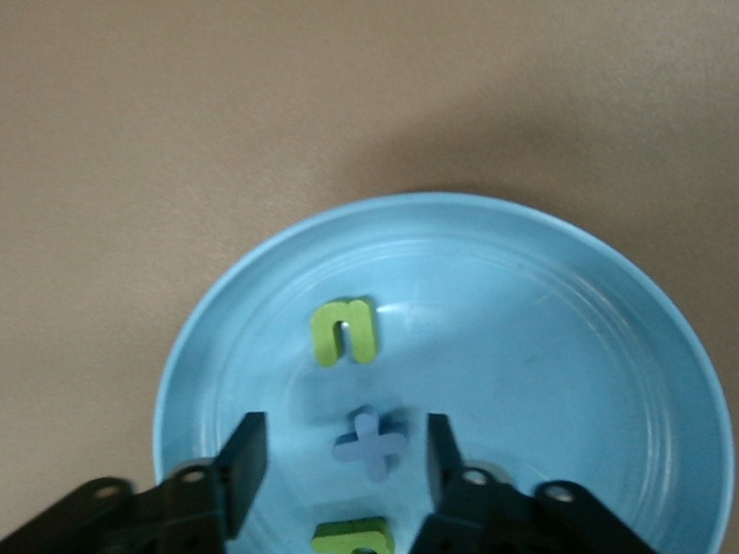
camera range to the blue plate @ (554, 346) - 16.5 centimeters
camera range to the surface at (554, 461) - 17.2 centimeters
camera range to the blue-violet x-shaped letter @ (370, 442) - 17.4 centimeters
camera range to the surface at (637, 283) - 14.8 centimeters
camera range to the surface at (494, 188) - 16.1 centimeters
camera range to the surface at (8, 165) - 18.0 centimeters
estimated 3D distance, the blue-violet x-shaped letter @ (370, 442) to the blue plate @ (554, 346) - 7.9 centimeters
